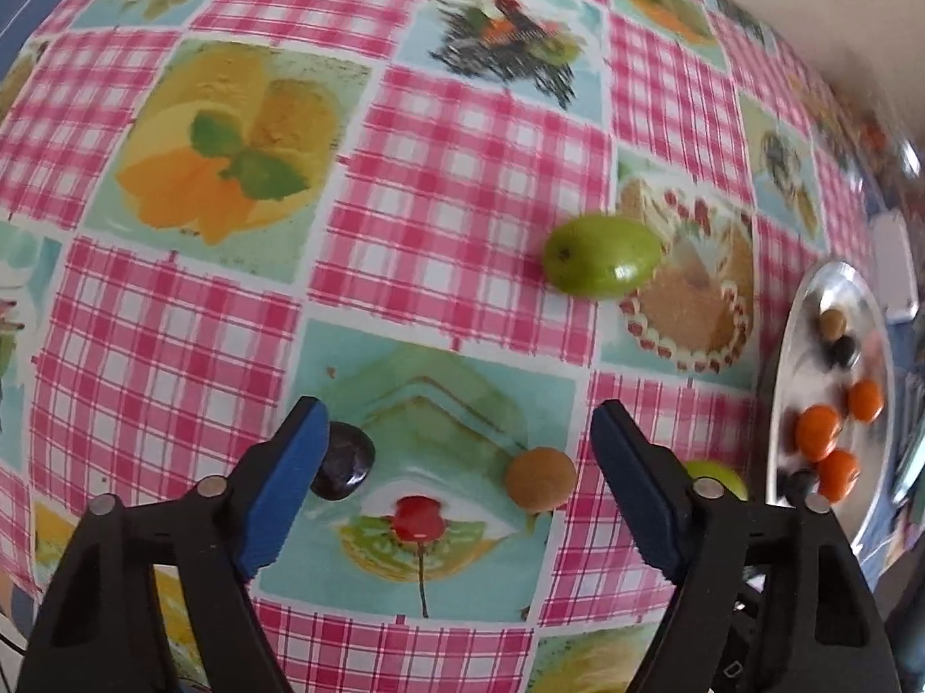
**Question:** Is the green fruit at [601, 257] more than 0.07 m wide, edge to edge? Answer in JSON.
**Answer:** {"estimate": false}

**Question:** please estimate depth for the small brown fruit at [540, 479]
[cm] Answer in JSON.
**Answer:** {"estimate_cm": 14.0}

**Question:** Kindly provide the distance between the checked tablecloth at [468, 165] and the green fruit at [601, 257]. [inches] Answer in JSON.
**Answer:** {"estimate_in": 2.9}

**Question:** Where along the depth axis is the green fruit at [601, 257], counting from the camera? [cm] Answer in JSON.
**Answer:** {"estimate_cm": 14.9}

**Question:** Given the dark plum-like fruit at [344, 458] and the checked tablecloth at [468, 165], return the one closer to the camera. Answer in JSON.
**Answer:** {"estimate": "dark plum-like fruit"}

